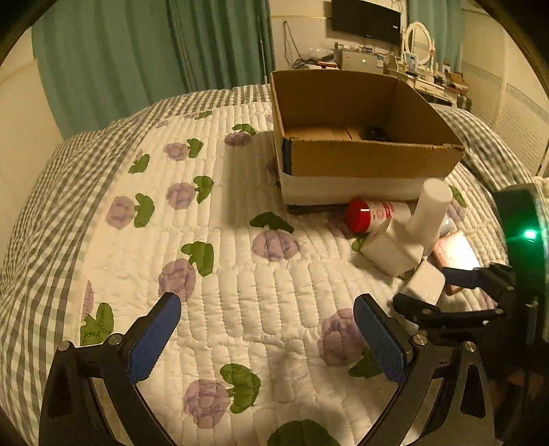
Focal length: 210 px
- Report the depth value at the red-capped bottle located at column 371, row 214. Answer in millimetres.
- Depth: 199mm.
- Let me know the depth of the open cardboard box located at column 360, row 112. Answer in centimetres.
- About 29.1cm.
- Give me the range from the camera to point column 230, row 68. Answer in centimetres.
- Approximately 157.6cm.
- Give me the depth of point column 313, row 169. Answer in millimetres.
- The camera is 177mm from point column 313, row 169.
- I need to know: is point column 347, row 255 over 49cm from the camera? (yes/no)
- No.
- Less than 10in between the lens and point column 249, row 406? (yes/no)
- Yes.
